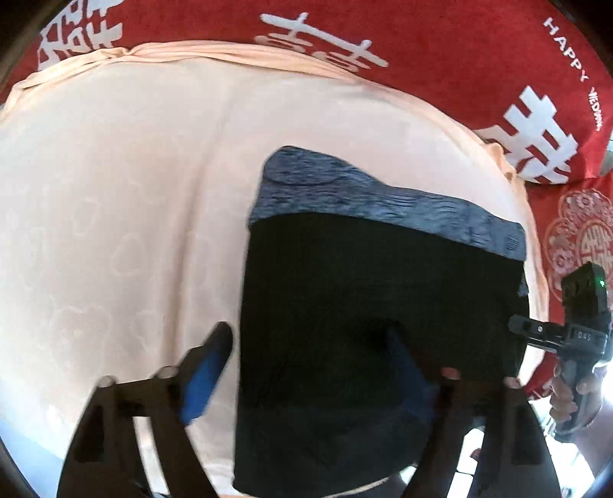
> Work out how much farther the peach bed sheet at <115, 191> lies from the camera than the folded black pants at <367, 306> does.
The peach bed sheet at <115, 191> is farther by 1.0 inches.
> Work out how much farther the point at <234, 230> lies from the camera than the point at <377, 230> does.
The point at <234, 230> is farther by 2.0 inches.
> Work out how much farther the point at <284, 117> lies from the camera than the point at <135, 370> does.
The point at <284, 117> is farther by 2.9 inches.
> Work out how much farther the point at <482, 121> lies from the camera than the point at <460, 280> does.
The point at <482, 121> is farther by 4.8 inches.
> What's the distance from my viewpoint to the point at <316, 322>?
4.3 inches.
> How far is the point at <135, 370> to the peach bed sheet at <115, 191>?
Approximately 5.5 inches.
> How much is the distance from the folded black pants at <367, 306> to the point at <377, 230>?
I get 1.6 inches.
